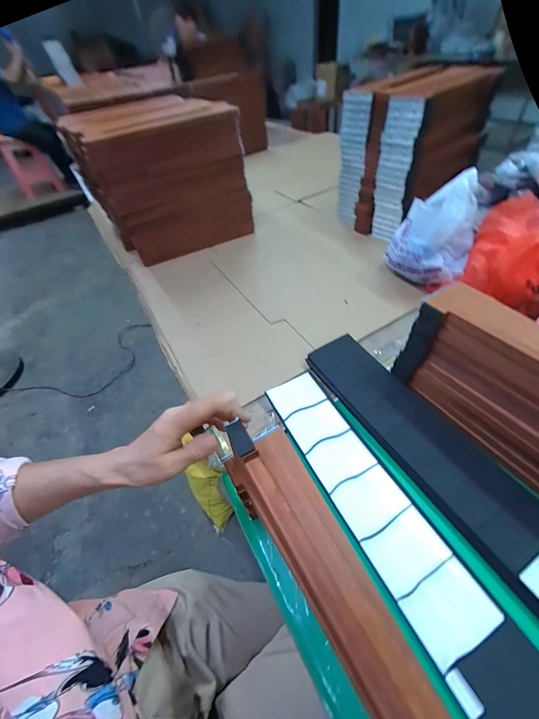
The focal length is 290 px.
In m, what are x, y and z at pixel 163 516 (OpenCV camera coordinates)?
(-0.379, 0.565, 1.048)

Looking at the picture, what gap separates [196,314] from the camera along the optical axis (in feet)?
2.427

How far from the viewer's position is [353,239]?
889 mm

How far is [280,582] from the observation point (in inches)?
13.93

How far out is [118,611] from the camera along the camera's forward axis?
1.274ft

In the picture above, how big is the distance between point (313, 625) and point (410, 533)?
6.11 inches

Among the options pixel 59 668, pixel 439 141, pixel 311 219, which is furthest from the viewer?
pixel 311 219

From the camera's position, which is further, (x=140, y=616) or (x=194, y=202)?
(x=194, y=202)

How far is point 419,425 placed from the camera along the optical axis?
0.447m

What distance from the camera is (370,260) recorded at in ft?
2.633

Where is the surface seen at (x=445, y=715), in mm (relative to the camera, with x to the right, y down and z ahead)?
(119, 241, 198)

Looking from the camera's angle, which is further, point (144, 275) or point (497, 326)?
point (144, 275)

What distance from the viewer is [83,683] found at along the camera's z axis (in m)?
0.173

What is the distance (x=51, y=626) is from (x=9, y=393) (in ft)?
5.876

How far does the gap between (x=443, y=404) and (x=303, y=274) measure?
22.17 inches

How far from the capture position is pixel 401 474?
16.19 inches

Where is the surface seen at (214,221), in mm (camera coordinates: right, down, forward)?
(-164, -414, 878)

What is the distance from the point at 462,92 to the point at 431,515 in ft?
3.017

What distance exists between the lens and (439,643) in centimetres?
30.1

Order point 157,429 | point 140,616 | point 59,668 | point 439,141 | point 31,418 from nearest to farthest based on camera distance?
point 59,668 → point 157,429 → point 140,616 → point 439,141 → point 31,418

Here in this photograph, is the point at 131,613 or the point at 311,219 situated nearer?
the point at 131,613

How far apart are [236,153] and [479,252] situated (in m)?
0.636

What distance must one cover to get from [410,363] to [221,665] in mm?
510
